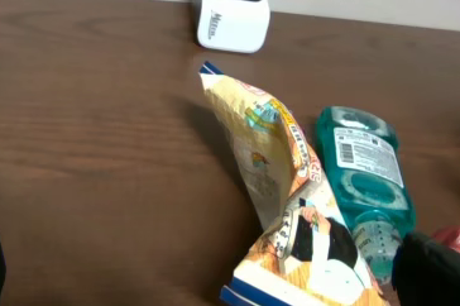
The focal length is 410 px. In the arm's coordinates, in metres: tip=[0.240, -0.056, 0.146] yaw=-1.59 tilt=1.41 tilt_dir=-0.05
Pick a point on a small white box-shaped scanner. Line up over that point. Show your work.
Small white box-shaped scanner: pixel (231, 6)
Going straight down, the gripper lands: below the picture
Error right in the picture ≈ 0.062 m
Error up in the picture ≈ 0.417 m
Picture right, in the arm's axes = (cos(yaw), sin(yaw)) = (cos(-1.59), sin(-1.59)) = (-0.019, -1.000)
Picture up, in the arm's axes = (-sin(yaw), cos(yaw)) = (1.000, -0.019)
Move = error right × picture right + error up × picture up = 0.062 × (-0.019, -1.000) + 0.417 × (1.000, -0.019) = (0.416, -0.070) m
Target = tip + move = (0.240, -0.056) + (0.416, -0.070) = (0.656, -0.126) m
Length of the move = √(0.416² + (-0.070)²) = 0.422 m
Already lined up (within 0.02 m)? 0.422 ≥ 0.02, so no
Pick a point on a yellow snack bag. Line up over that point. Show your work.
Yellow snack bag: pixel (303, 281)
Going straight down, the gripper lands: below the picture
Error right in the picture ≈ 0.075 m
Error up in the picture ≈ 0.057 m
Picture right, in the arm's axes = (cos(yaw), sin(yaw)) = (cos(-1.59), sin(-1.59)) = (-0.019, -1.000)
Picture up, in the arm's axes = (-sin(yaw), cos(yaw)) = (1.000, -0.019)
Move = error right × picture right + error up × picture up = 0.075 × (-0.019, -1.000) + 0.057 × (1.000, -0.019) = (0.056, -0.076) m
Target = tip + move = (0.240, -0.056) + (0.056, -0.076) = (0.296, -0.132) m
Length of the move = √(0.056² + (-0.076)²) = 0.094 m
Already lined up (within 0.02 m)? 0.094 ≥ 0.02, so no
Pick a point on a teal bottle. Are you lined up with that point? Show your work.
Teal bottle: pixel (358, 140)
Going straight down, the gripper lands: below the picture
Error right in the picture ≈ 0.172 m
Error up in the picture ≈ 0.222 m
Picture right, in the arm's axes = (cos(yaw), sin(yaw)) = (cos(-1.59), sin(-1.59)) = (-0.019, -1.000)
Picture up, in the arm's axes = (-sin(yaw), cos(yaw)) = (1.000, -0.019)
Move = error right × picture right + error up × picture up = 0.172 × (-0.019, -1.000) + 0.222 × (1.000, -0.019) = (0.219, -0.176) m
Target = tip + move = (0.240, -0.056) + (0.219, -0.176) = (0.459, -0.232) m
Length of the move = √(0.219² + (-0.176)²) = 0.281 m
Lined up (within 0.02 m)? 0.281 ≥ 0.02, so no
